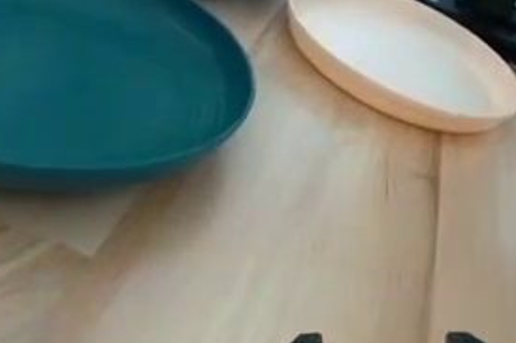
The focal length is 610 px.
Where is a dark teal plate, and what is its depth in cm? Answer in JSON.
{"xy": [17, 65], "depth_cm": 28.1}
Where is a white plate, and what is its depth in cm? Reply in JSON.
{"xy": [394, 51], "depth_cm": 47.1}
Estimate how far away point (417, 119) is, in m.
0.393
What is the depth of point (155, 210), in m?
0.258
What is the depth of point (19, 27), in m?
0.297
